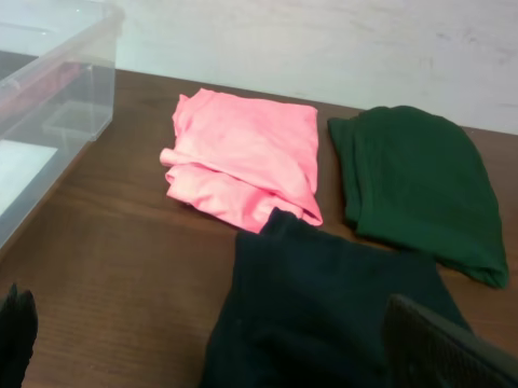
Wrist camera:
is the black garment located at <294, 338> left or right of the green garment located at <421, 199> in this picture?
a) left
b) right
a
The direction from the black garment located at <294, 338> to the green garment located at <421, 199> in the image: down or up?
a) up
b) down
a
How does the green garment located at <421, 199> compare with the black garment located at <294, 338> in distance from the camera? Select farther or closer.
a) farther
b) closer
a
